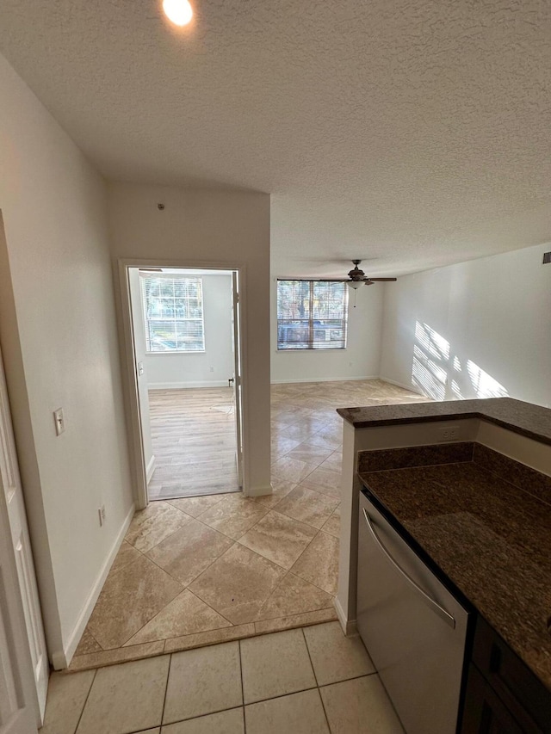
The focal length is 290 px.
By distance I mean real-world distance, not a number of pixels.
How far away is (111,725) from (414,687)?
3.94ft

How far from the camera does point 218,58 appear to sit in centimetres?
110

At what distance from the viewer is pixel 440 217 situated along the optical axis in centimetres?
289

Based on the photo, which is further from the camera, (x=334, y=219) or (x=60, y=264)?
(x=334, y=219)

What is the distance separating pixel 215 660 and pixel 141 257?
8.15ft

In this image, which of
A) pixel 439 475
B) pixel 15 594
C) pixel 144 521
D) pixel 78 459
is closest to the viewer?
pixel 15 594

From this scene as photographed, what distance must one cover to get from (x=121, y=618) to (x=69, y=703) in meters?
0.36

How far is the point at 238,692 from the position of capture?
129 centimetres

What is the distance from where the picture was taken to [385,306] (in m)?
7.61

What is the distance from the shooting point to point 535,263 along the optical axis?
13.0ft

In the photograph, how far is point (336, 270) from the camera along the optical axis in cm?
608

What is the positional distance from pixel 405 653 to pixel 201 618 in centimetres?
108

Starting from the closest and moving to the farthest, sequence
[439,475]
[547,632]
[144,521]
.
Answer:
[547,632] → [439,475] → [144,521]

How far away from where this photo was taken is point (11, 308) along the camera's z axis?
1118 millimetres

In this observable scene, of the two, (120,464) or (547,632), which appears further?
(120,464)

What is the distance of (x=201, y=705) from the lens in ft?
4.10

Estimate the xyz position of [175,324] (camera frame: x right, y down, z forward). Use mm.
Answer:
(-2332, -981, 6832)

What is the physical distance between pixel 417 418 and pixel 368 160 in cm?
160

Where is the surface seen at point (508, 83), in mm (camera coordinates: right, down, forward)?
(960, -1172, 1212)

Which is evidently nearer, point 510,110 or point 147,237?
point 510,110

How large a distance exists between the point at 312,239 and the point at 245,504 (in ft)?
10.2

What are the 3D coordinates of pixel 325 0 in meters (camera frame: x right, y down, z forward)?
(0.15, -1.10, 0.88)

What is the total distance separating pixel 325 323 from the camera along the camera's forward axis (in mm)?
7547
